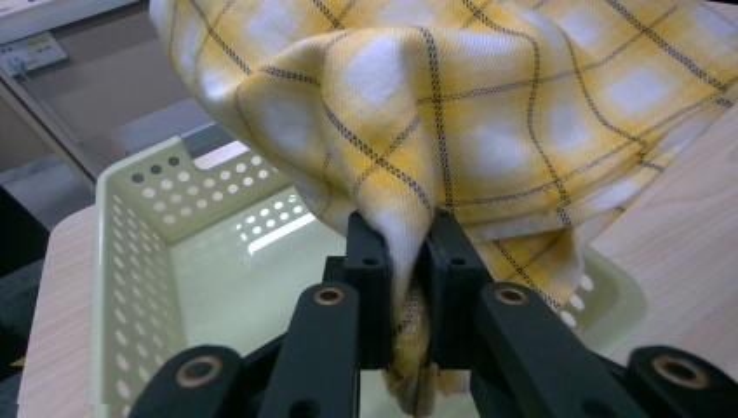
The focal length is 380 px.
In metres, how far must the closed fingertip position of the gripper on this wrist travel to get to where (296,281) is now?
0.186

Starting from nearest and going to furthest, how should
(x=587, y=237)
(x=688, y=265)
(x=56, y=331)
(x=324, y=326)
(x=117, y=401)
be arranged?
(x=324, y=326)
(x=587, y=237)
(x=117, y=401)
(x=688, y=265)
(x=56, y=331)

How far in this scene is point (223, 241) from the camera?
0.327 meters

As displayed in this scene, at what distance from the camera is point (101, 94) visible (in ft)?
4.289

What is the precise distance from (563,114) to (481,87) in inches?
1.31

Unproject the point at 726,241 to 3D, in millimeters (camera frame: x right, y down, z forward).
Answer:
(228, 20, 239)

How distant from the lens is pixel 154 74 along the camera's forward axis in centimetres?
134.7

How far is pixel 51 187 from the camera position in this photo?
1.752m

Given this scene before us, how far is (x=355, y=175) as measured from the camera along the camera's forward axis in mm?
87

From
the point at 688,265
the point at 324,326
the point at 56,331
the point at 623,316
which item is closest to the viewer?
the point at 324,326

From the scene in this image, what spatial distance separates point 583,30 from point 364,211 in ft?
0.332

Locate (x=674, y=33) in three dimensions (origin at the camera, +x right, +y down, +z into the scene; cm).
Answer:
(9.9, -5.7, 12.2)

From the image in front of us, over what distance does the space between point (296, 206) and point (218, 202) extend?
0.232 ft

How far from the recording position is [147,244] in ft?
0.952

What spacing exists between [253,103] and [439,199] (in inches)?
2.12

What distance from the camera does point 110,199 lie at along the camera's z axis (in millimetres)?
271

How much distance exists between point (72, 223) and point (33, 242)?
107.2 cm

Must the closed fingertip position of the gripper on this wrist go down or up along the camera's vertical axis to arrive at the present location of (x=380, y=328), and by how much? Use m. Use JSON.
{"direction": "down", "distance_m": 0.017}

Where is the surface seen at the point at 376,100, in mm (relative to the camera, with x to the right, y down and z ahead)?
(2, -24, 83)

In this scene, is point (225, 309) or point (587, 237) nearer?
point (587, 237)

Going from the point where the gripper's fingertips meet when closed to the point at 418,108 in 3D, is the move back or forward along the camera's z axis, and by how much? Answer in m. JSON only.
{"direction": "back", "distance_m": 0.024}

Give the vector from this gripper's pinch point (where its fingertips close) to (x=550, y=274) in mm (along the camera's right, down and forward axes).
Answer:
(45, 12, 1)

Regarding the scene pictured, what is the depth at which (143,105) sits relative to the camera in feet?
4.588

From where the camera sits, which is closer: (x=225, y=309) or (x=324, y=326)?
(x=324, y=326)

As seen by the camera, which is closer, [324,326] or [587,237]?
[324,326]

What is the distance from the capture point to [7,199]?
1066 millimetres

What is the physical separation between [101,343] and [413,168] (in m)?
0.176
